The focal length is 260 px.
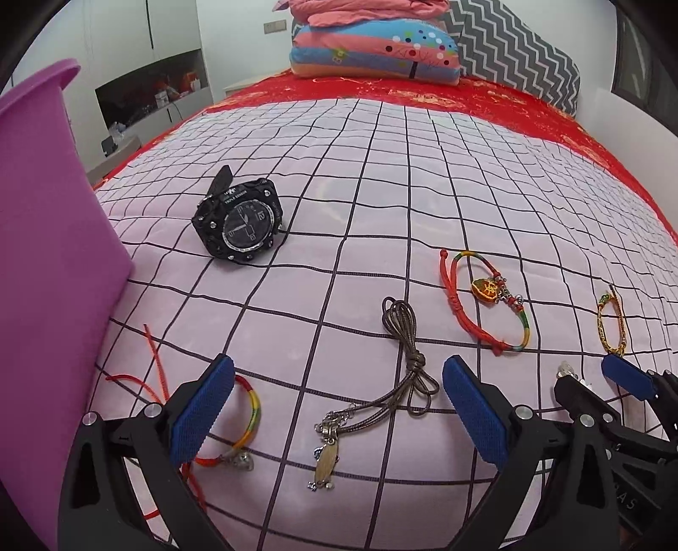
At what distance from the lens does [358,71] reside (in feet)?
2.272

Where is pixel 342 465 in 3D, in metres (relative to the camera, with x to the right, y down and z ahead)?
(0.001, 0.084, 0.099)

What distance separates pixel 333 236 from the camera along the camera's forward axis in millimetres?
188

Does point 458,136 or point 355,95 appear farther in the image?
point 355,95

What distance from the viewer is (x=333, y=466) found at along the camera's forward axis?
98 millimetres

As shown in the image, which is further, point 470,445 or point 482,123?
point 482,123

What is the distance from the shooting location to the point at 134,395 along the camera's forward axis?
0.108m

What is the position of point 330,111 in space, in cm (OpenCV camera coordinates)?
(-1.6, -30.6, 39.0)

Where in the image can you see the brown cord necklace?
(415, 361)

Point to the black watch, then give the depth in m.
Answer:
[239, 222], 0.160 m

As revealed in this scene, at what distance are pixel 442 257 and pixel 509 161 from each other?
10.83 inches

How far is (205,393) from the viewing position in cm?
8.0

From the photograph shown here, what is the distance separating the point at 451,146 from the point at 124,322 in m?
0.416

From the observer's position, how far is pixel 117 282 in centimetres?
15.0

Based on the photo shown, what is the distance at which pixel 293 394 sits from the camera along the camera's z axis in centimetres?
11.9

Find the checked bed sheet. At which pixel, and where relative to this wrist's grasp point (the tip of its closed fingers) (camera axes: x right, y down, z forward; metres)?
(381, 169), offset (0.043, -0.151, 0.116)

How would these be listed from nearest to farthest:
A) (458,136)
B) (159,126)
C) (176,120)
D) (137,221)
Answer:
(137,221) < (458,136) < (159,126) < (176,120)

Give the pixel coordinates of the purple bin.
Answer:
[46,212]

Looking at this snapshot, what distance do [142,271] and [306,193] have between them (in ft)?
0.520

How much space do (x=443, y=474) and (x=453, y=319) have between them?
8.8 centimetres

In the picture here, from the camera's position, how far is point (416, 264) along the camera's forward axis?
167 millimetres
